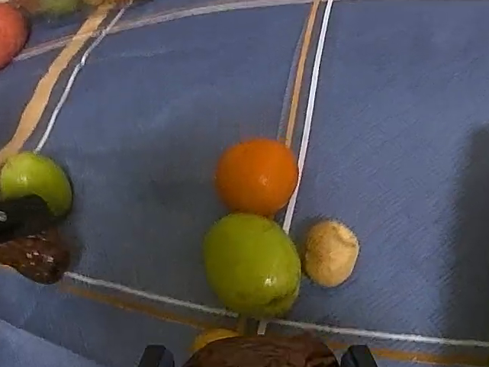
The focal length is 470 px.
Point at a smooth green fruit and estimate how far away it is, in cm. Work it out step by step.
Location: (252, 265)
Edge pixels: (252, 214), (252, 316)
Span in the image = 316 - 214 = 102 px
True span ≈ 4.1 cm
Distance = focal length × true span / span in the image = 470 × 4.1 / 102 = 18.9 cm
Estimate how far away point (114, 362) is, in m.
0.212
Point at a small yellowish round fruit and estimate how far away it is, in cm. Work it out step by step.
Location: (332, 248)
Edge pixels: (320, 285), (339, 221)
Span in the image = √((339 - 320)² + (285 - 221)²) = 67 px
True span ≈ 2.7 cm
Distance = focal length × true span / span in the image = 470 × 2.7 / 67 = 18.9 cm
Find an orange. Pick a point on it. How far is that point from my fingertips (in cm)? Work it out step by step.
Where the fingertips would meet: pixel (256, 365), depth ≈ 12.9 cm
Orange: pixel (256, 172), depth ≈ 20.5 cm
Ahead = object depth - fingertip depth = 20.5 - 12.9 = 7.6 cm
Right of the fingertips ≈ 0.1 cm
Down from the fingertips ≈ -6.4 cm
Total distance = √(ahead² + right² + down²) = √(7.6² + 0.1² + (-6.4)²) = 9.9 cm
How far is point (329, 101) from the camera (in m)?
0.243
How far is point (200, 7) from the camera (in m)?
0.337
